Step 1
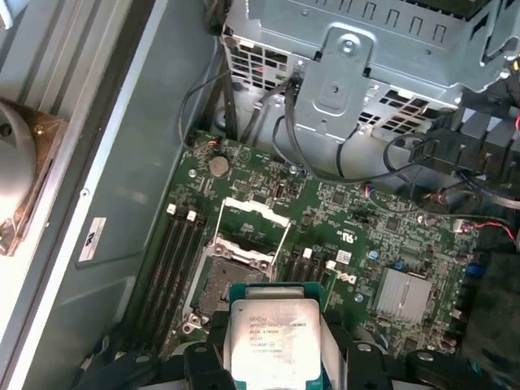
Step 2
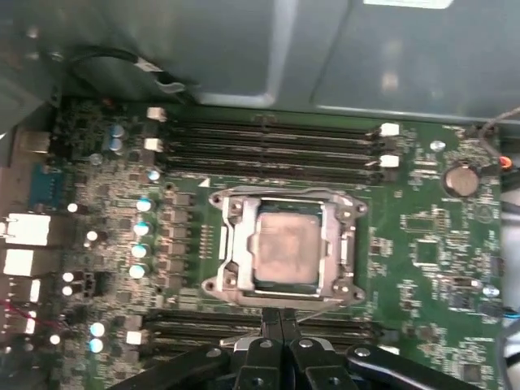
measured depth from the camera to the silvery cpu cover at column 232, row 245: 20 cm.
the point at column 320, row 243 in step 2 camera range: 20 cm.
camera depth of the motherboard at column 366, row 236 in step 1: 32 cm.
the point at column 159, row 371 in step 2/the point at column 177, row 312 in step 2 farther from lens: The point at column 177, row 312 in step 2.
